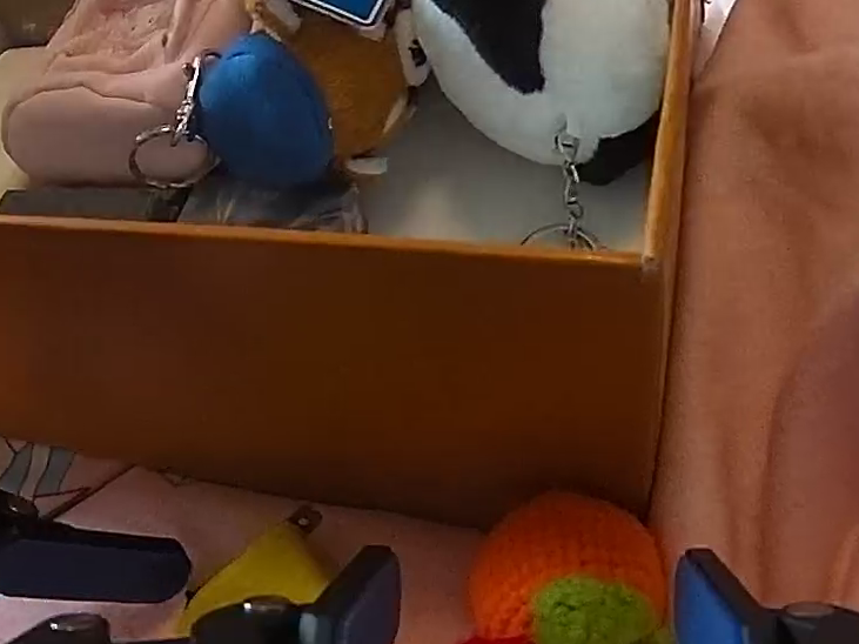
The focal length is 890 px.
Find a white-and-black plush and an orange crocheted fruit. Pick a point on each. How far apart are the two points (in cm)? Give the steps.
White-and-black plush: pixel (543, 18), depth ≈ 22.0 cm
Orange crocheted fruit: pixel (550, 538), depth ≈ 18.1 cm
Difference in the image plane ≈ 12.6 cm
Depth difference = 22.0 − 18.1 = 3.9 cm
Straight-line distance = √(difference in the image plane² + depth difference²) = √(12.6² + 3.9²) = 13.2 cm
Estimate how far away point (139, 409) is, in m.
0.20
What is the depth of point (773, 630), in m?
0.10
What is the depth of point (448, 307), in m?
0.14
